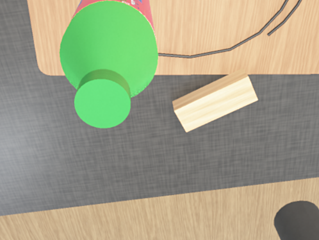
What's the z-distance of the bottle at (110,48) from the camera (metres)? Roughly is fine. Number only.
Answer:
0.21
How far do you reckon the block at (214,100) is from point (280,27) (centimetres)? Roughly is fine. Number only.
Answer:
11
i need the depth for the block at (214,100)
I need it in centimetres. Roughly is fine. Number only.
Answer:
42
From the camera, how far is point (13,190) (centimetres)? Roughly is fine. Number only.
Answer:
50
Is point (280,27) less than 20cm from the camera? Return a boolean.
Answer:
false
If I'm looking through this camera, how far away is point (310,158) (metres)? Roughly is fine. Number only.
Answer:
0.51
